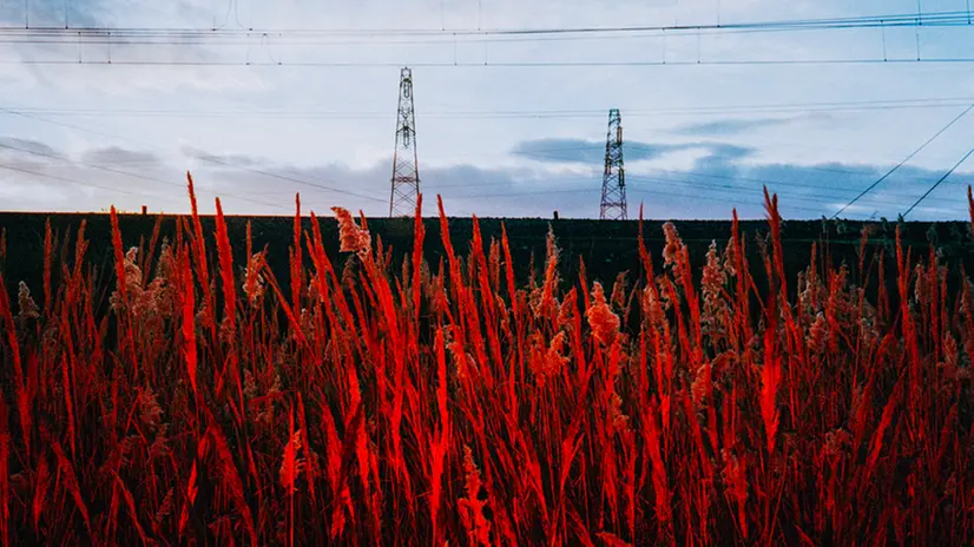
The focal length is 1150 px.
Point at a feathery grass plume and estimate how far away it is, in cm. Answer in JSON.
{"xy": [189, 321], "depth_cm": 178.9}
